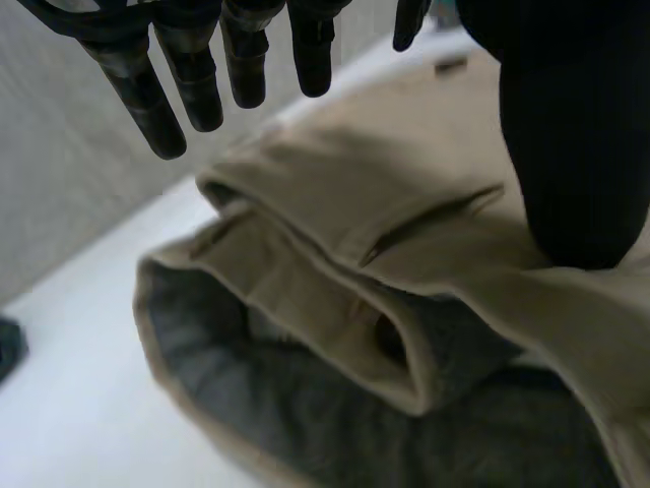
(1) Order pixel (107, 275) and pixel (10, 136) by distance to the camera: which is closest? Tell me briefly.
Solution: Going with pixel (107, 275).
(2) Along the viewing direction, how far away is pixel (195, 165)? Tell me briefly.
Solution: Roughly 63.8 centimetres.
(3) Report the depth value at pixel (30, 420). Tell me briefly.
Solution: Roughly 24.9 centimetres.
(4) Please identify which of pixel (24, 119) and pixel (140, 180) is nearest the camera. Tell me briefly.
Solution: Pixel (24, 119) is nearer the lens.
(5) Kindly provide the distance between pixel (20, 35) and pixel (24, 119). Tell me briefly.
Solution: 10.0 centimetres or so.
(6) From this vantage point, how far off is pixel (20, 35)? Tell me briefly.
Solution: Depth: 48.8 centimetres.
